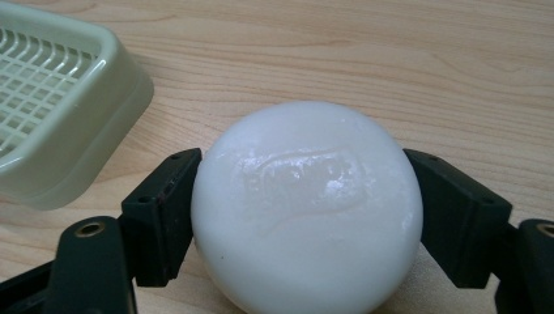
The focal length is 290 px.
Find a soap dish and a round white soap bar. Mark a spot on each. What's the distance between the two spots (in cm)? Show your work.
Soap dish: pixel (77, 88), depth ~ 11.7 cm
Round white soap bar: pixel (306, 196), depth ~ 7.1 cm
Gap in the image plane ~ 9.8 cm
Depth gap = 11.7 - 7.1 = 4.6 cm
Straight-line distance = sqrt(gap in the image plane**2 + depth gap**2) = sqrt(9.8**2 + 4.6**2) = 10.8 cm
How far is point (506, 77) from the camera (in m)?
0.14
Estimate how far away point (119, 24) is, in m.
0.19
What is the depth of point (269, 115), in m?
0.08
